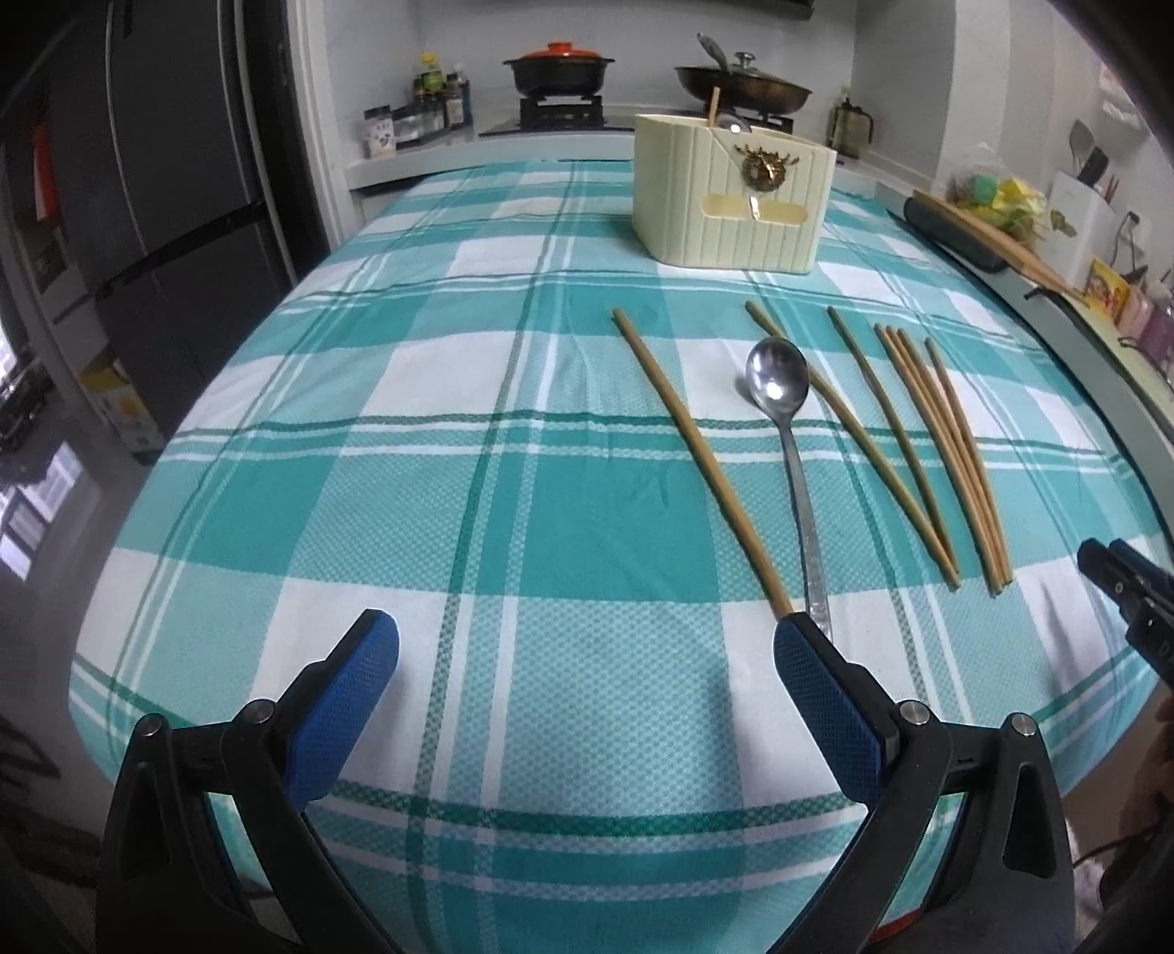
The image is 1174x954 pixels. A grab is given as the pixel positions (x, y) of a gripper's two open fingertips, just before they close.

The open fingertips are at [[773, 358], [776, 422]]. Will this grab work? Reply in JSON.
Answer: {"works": false, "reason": "slips"}

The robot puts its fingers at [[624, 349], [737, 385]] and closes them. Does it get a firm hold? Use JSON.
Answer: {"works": false, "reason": "misses"}

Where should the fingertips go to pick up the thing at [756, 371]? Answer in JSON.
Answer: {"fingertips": [[723, 369], [824, 407]]}

